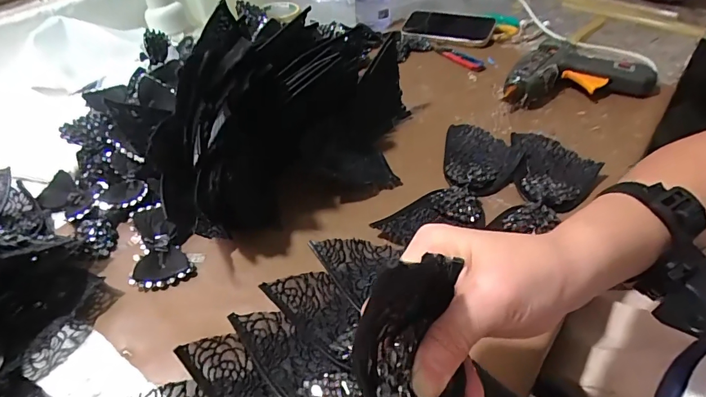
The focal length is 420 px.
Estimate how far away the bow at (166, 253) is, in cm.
41.8
